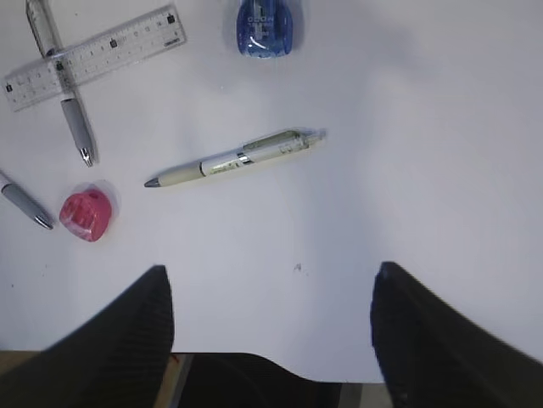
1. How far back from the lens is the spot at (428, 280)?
Roughly 30 cm.
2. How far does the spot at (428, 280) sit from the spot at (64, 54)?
Roughly 33 cm.
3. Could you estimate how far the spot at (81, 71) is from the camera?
Roughly 34 cm.
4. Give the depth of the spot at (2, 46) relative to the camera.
Roughly 36 cm.
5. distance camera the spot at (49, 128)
Roughly 36 cm.
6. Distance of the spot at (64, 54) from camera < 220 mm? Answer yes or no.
No.
